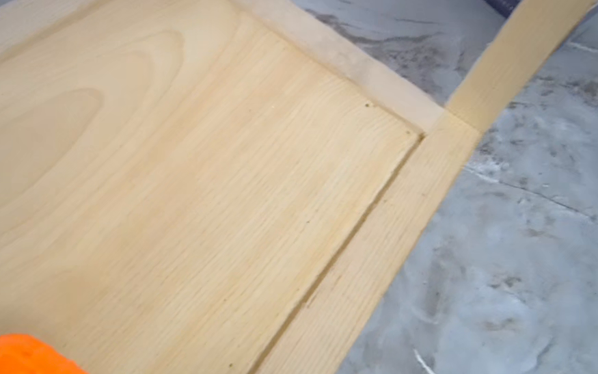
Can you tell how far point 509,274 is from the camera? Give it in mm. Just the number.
217
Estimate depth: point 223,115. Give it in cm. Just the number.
18.9
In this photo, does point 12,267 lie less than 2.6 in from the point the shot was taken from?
nope
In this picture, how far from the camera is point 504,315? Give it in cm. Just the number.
20.4
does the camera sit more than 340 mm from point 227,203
nope
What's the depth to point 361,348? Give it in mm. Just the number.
178
